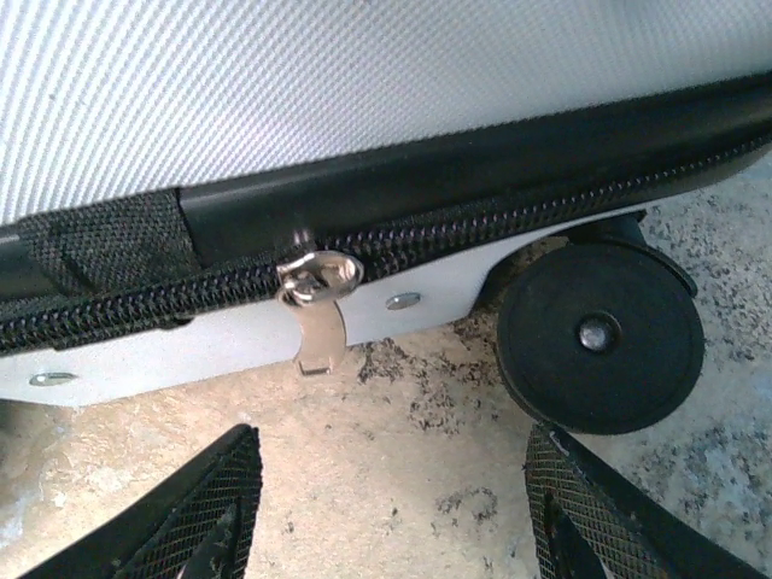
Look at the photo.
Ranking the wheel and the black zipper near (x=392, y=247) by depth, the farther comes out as the wheel.
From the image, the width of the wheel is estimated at 6 cm.
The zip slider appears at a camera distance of 8 cm.
